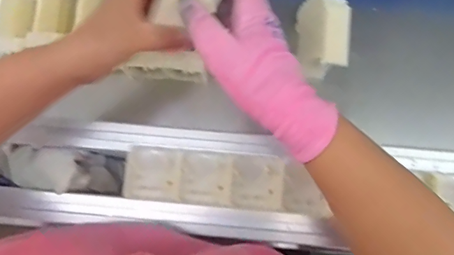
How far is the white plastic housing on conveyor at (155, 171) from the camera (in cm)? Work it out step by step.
Endpoints: (123, 175), (180, 175)
True span ≈ 5.7 cm
Apparent span = 180 − 123 = 57 px
Focal length ≈ 440 px
Depth = focal length × true span / apparent span = 440 × 5.7 / 57 = 44.0 cm
